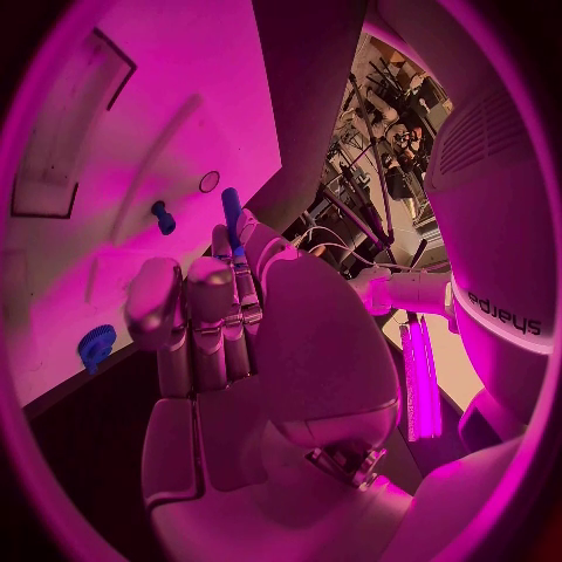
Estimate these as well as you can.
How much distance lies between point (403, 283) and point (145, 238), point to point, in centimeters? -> roughly 53.2 cm
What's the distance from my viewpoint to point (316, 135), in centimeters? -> roughly 21.9 cm
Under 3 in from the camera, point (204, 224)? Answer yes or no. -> no
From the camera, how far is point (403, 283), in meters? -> roughly 0.354 m
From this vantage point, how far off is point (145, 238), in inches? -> roughly 4.6 in
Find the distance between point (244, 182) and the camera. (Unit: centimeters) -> roughly 18.9 cm
